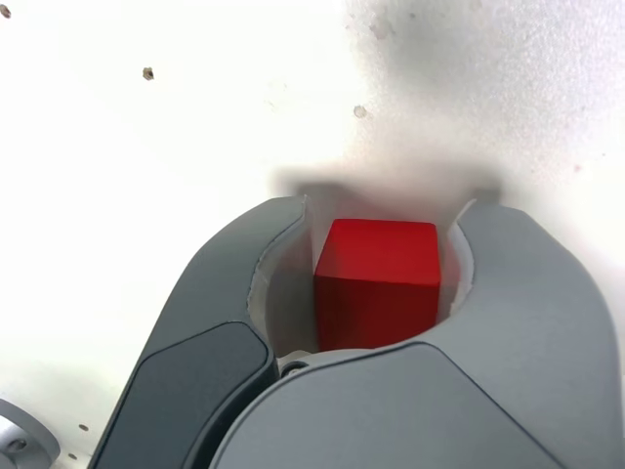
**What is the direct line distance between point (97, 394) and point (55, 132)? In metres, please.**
About 0.20 metres

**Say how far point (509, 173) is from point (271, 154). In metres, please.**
About 0.09 metres

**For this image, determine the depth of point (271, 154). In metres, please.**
About 0.15 metres

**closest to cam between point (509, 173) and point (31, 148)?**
Point (509, 173)

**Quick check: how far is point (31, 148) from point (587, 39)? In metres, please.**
About 0.22 metres

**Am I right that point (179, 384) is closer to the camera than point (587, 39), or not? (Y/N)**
Y

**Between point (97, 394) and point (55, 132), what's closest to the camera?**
Point (55, 132)

